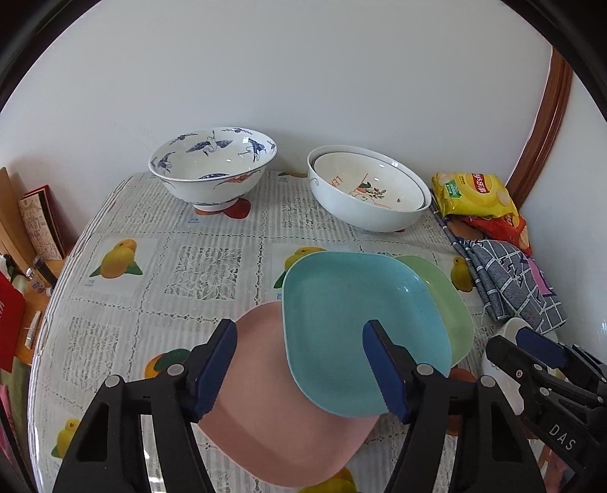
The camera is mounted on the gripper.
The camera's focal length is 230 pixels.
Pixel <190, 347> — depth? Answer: Approx. 19.2 cm
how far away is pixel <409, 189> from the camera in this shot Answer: Approx. 34.8 cm
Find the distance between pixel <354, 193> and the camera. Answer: Approx. 36.8 cm
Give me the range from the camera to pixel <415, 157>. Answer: Approx. 41.5 cm
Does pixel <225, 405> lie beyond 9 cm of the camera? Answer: Yes
